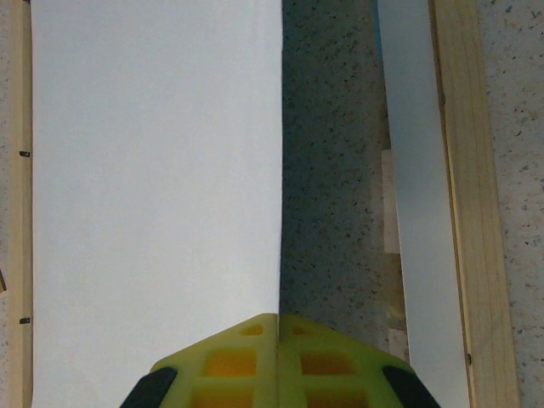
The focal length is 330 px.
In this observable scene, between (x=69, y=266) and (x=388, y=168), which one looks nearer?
(x=388, y=168)

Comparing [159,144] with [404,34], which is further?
[159,144]

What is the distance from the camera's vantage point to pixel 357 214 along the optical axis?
0.197 metres

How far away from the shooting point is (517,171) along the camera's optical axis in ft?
0.557

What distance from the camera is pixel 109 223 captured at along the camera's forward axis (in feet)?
0.828

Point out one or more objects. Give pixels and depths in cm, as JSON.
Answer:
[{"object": "white mat strip", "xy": [416, 195], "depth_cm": 18.6}, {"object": "sheet", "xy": [153, 170], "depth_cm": 23.5}]

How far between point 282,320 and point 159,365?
0.102 ft

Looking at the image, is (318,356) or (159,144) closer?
(318,356)

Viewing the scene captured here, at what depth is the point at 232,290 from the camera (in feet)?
0.662

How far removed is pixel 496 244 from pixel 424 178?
0.159ft

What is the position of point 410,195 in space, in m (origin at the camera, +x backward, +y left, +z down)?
(-0.187, -0.078, -0.006)

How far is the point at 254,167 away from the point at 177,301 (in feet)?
0.342

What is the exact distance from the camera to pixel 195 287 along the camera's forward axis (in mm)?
215

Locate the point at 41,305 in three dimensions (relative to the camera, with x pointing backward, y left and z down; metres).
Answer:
(-0.276, 0.195, 0.082)

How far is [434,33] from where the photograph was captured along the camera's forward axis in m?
0.187

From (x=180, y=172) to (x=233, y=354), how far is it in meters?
0.171

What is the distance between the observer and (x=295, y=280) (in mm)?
208

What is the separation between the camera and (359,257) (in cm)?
19.5
